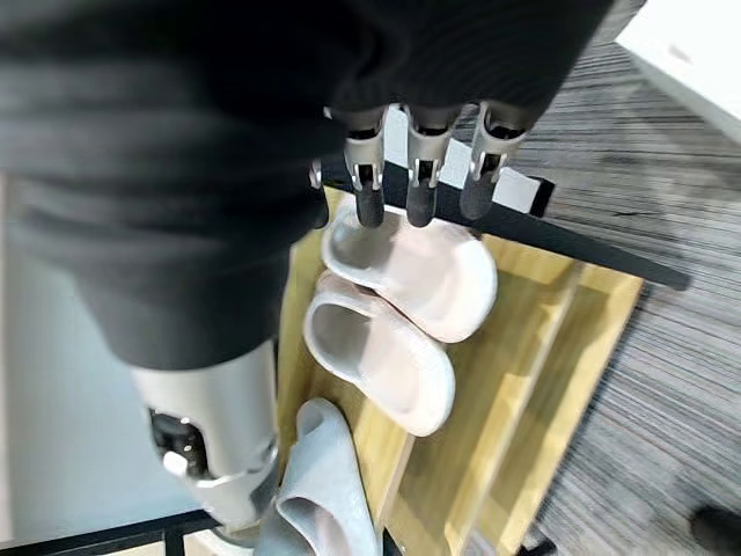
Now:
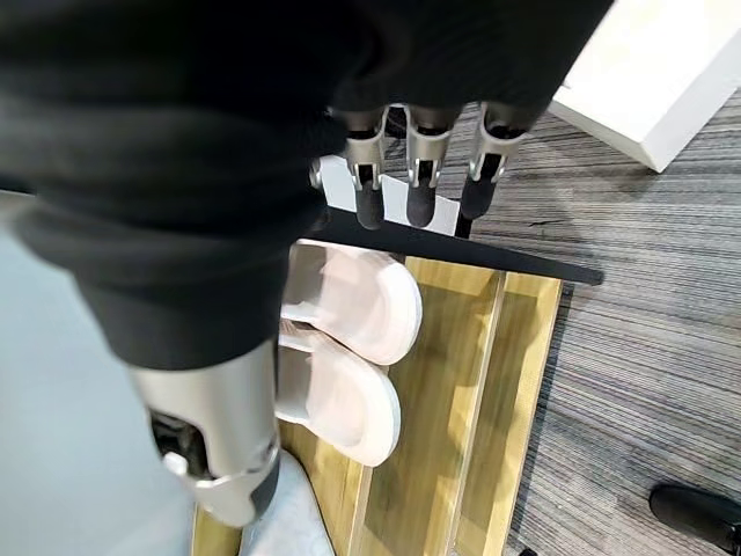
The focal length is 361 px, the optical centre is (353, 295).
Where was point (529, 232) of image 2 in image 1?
[613, 222]
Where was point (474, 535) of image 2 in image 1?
[497, 516]
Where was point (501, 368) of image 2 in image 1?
[556, 362]
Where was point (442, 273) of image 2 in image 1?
[511, 257]
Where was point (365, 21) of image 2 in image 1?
on the gripper
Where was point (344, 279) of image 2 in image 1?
[415, 250]
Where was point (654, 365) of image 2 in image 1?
[729, 385]
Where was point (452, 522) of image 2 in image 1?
[478, 500]
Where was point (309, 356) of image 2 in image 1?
[369, 320]
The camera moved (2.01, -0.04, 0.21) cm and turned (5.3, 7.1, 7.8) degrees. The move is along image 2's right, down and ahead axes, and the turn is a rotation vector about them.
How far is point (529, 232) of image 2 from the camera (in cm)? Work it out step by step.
Same point in image 1: (613, 222)
Lens distortion: small
Without the rotation = (613, 222) rotated by (-5.3, -7.1, -7.8) degrees = (538, 232)
Shift in x = 538 - 529 = 9 px, too small to triangulate
Depth ≈ 70.5 cm
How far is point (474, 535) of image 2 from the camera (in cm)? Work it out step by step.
Same point in image 1: (497, 516)
Lens distortion: small
Without the rotation = (497, 516) rotated by (-5.3, -7.1, -7.8) degrees = (485, 533)
Shift in x = 485 - 474 = 11 px
Pixels from centre = 485 - 353 = 132 px
Depth = (focal length × move right - pixels from centre × move ahead) / shift = (361 × 2.01 - 132 × 0.21) / 11 = (725.61 - 27.72) / 11 = 697.89 / 11 = 63.4 cm
